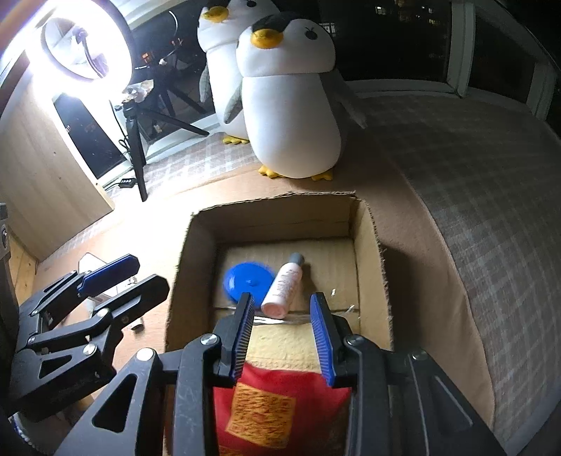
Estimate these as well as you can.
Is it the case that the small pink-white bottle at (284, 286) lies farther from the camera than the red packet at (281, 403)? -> Yes
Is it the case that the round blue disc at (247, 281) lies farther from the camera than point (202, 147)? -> No
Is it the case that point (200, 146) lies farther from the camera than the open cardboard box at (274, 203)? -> Yes
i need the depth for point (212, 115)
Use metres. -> 0.435
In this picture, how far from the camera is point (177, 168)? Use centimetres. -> 38.1
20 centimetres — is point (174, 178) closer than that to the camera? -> No
